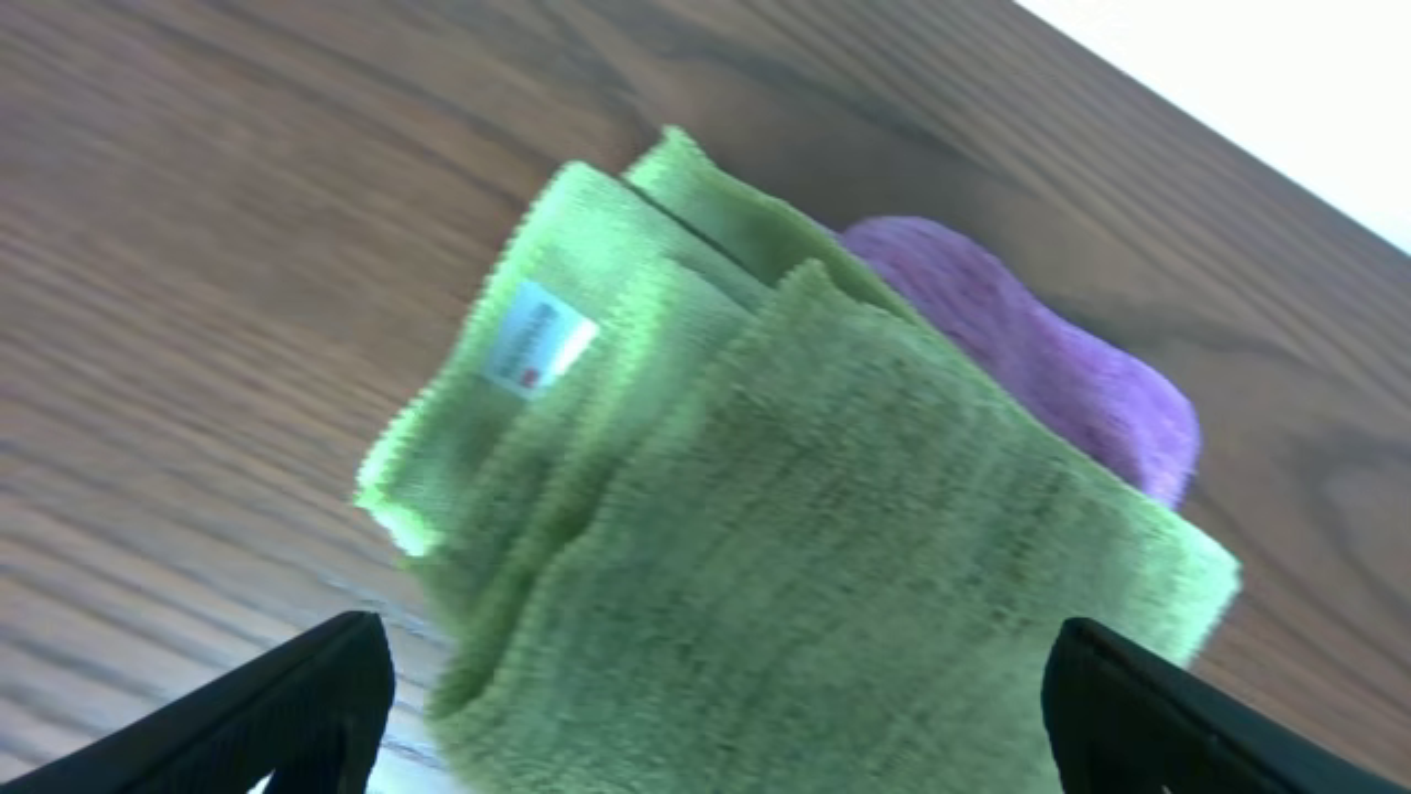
**Question:** Can I get the width of the white tag?
**Answer:** 15 mm

**Question:** Could you figure out which of the white tag and the purple cloth is farther away?
**Answer:** the purple cloth

**Question:** Please estimate how far the purple cloth near (1105, 400) lies from the white tag near (545, 331).
**Answer:** 147 mm

